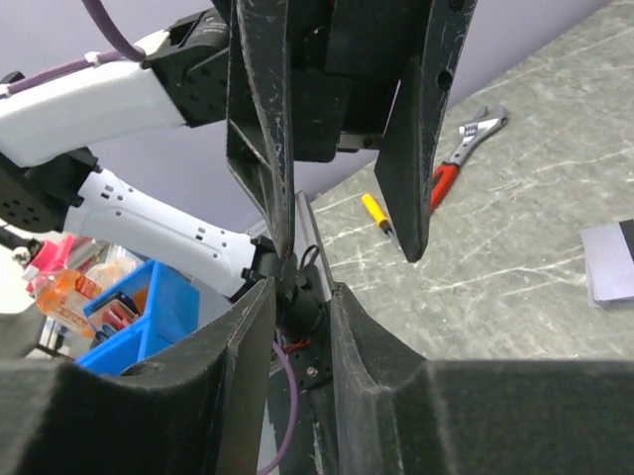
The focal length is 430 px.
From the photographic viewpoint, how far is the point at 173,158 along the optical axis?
2.394ft

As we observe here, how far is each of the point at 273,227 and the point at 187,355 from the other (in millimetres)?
108

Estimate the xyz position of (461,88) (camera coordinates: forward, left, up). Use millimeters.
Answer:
(742, -250, 259)

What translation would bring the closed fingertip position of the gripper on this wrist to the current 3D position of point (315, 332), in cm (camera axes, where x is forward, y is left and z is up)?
(42.9, -0.3, -10.9)

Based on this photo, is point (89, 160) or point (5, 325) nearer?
point (89, 160)

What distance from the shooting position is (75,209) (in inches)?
16.62

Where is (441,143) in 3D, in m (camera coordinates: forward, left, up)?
(0.680, -0.197, 0.149)

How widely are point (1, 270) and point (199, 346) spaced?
3132 millimetres

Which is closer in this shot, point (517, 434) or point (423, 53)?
point (517, 434)

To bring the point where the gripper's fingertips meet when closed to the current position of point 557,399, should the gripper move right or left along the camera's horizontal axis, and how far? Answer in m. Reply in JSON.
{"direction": "right", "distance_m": 0.023}

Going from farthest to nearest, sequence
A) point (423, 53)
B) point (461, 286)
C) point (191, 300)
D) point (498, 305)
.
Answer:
point (191, 300)
point (461, 286)
point (498, 305)
point (423, 53)

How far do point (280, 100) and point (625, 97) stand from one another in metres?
0.552

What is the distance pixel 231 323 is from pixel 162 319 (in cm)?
62.3

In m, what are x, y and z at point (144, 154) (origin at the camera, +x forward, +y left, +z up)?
(0.712, 0.287, 0.138)

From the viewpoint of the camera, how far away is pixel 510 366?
0.033m

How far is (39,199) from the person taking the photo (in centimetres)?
39.3

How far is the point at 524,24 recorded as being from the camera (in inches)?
27.19

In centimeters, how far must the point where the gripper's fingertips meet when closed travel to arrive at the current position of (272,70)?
9.0

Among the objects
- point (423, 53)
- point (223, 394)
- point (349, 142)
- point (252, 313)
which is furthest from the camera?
point (349, 142)

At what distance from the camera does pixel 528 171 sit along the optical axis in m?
0.550

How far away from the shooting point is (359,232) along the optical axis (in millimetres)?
669

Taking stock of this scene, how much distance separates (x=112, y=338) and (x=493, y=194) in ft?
1.946

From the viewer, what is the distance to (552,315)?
16.84 inches

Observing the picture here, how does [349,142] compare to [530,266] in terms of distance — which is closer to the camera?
[349,142]

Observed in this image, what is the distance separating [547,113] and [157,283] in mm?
635

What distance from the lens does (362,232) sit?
665 mm

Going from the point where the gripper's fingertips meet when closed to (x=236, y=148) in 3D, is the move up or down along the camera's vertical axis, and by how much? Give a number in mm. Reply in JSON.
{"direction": "up", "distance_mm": 63}
